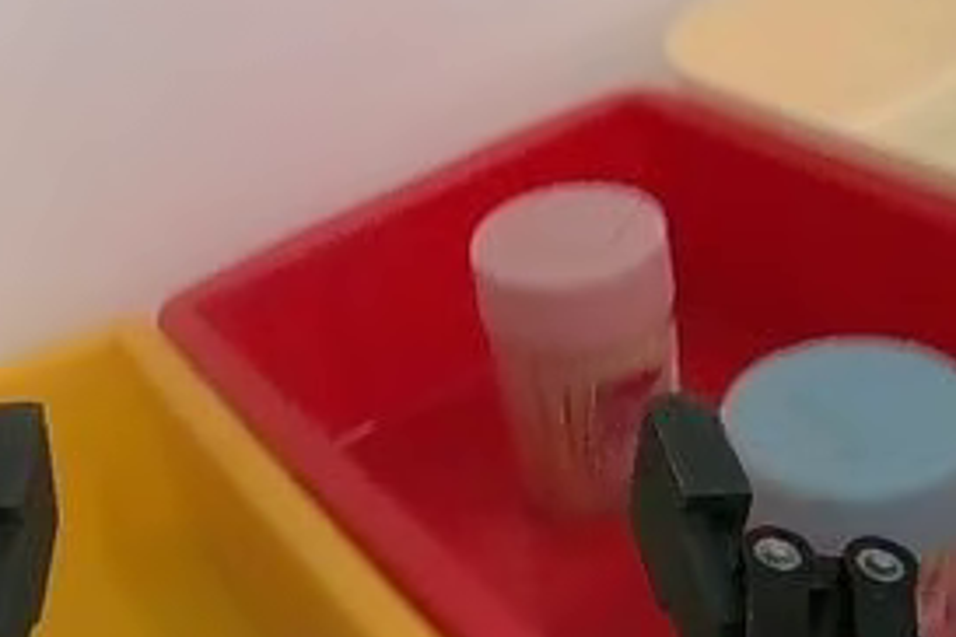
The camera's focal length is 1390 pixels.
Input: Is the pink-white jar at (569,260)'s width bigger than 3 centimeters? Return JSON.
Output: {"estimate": true}
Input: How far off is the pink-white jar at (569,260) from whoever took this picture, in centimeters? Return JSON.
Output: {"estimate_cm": 34.2}
